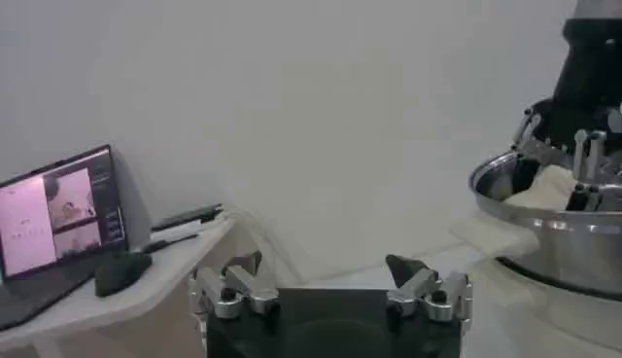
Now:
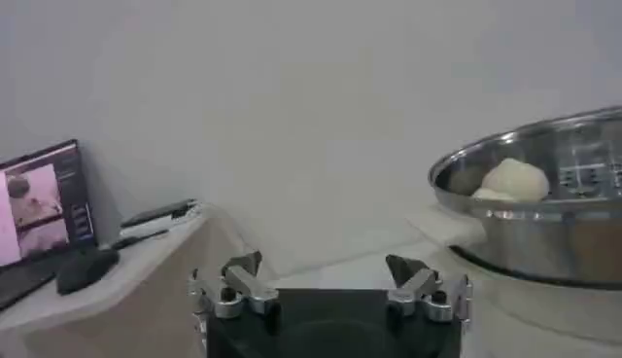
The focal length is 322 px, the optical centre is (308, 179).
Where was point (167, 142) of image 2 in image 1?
[196, 148]
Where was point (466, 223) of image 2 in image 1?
[517, 233]
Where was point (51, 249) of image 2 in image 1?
[85, 251]
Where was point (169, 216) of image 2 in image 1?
[198, 220]
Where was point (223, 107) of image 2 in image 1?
[251, 113]
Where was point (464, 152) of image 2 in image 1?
[504, 158]
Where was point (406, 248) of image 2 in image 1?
[436, 256]
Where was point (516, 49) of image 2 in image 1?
[555, 52]
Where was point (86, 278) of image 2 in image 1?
[122, 281]
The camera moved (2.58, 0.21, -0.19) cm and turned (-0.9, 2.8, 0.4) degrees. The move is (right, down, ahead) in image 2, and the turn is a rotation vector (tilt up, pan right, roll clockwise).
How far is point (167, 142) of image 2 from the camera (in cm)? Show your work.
Match in image 1: (196, 148)
Lens distortion: small
Without the rotation = (196, 148) rotated by (0.9, -2.8, -0.4) degrees = (178, 143)
Parallax in x = 178 − 167 = 11 px
Pixels from centre = 178 − 308 = -130 px
Depth = (focal length × move right − pixels from centre × move ahead) ÷ parallax = (322 × 2.58 − (-130) × (-0.19)) ÷ 11 = (830.76 − 24.7) ÷ 11 = 806.06 ÷ 11 = 73.3 cm
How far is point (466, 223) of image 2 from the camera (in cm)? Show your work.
Match in image 1: (517, 233)
Lens distortion: small
Without the rotation = (517, 233) rotated by (0.9, -2.8, -0.4) degrees = (495, 225)
Parallax in x = 495 − 466 = 29 px
Pixels from centre = 495 − 308 = 187 px
Depth = (focal length × move right − pixels from centre × move ahead) ÷ parallax = (322 × 2.58 − 187 × (-0.19)) ÷ 29 = (830.76 − (-35.53)) ÷ 29 = 866.29 ÷ 29 = 29.9 cm
